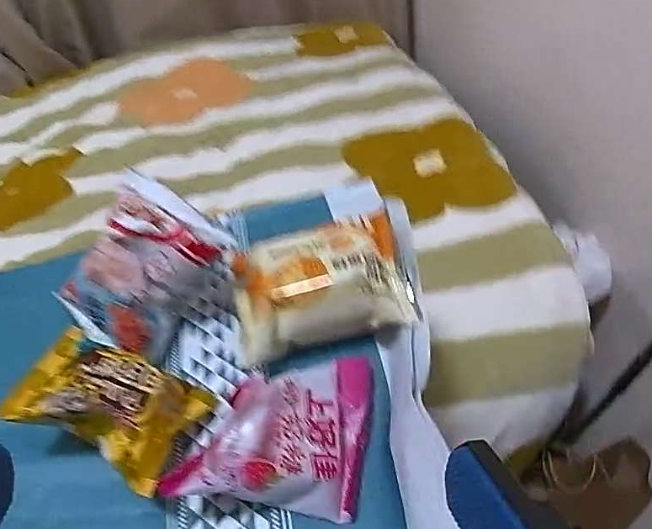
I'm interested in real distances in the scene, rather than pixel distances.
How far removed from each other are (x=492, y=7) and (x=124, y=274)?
97.4cm

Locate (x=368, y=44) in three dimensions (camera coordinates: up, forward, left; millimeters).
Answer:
(526, 1164, -118)

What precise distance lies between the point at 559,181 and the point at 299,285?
30.30 inches

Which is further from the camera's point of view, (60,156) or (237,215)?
(60,156)

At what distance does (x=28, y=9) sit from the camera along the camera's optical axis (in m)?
1.090

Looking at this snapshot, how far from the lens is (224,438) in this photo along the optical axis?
249 mm

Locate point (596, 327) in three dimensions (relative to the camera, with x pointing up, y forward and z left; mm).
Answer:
(-102, 840, -497)

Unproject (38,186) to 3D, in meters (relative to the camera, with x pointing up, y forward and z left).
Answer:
(0.148, 0.808, 0.503)

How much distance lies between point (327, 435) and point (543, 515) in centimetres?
19.6

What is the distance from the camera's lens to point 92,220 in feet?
2.399

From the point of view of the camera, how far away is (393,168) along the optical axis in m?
0.784

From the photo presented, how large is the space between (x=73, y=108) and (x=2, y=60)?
0.411m

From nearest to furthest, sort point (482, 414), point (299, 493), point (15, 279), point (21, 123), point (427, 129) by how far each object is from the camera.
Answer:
1. point (299, 493)
2. point (15, 279)
3. point (482, 414)
4. point (427, 129)
5. point (21, 123)

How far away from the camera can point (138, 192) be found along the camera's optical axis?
348 mm

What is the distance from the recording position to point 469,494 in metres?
0.106

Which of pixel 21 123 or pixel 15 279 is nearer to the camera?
pixel 15 279

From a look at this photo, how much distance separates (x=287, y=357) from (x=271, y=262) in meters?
0.061

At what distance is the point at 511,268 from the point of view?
0.604 metres

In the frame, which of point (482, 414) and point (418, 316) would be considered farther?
point (482, 414)

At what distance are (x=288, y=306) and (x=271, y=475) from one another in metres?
0.104

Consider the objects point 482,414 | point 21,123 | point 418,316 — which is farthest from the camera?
point 21,123

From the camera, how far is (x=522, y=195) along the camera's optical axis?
2.303 ft

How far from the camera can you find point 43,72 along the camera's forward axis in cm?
120.9
